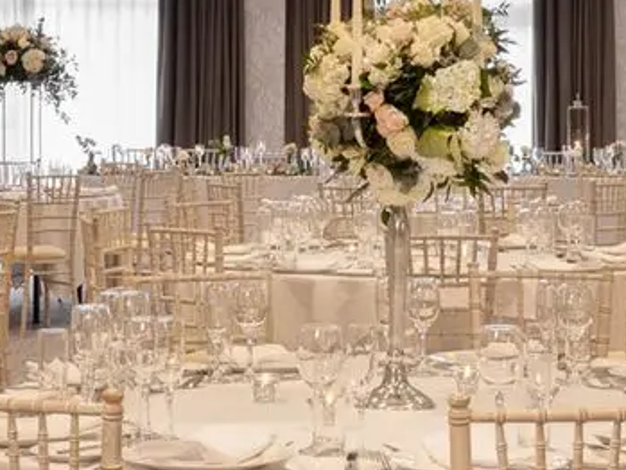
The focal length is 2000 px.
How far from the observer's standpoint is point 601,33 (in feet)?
61.0

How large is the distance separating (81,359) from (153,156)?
12164 mm

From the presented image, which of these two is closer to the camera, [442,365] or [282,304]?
[442,365]

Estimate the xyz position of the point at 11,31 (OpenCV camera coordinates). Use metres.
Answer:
(-2.44, -1.65, 16.52)

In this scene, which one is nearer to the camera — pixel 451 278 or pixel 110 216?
pixel 451 278

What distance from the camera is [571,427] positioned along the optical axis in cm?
415

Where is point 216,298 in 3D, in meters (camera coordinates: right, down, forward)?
(-0.24, 0.16, 4.98)

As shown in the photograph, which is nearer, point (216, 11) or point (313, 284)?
point (313, 284)

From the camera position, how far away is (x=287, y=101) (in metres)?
19.0

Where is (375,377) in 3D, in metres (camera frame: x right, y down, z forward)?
(0.14, 0.31, 4.33)

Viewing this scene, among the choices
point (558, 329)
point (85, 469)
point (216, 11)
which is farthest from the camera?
point (216, 11)

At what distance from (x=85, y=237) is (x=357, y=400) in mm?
7088

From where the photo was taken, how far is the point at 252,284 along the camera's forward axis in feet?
16.0

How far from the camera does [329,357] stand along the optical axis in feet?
13.2

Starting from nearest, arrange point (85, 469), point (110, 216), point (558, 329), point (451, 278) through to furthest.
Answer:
point (85, 469), point (558, 329), point (451, 278), point (110, 216)

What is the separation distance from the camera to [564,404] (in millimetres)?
4617

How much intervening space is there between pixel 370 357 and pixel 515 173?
11.1 meters

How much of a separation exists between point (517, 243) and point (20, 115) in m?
10.7

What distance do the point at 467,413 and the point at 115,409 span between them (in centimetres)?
59

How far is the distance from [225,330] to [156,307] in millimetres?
1276

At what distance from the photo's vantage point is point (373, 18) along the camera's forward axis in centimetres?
465

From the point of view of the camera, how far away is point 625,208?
1296 cm

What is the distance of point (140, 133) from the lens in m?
19.3
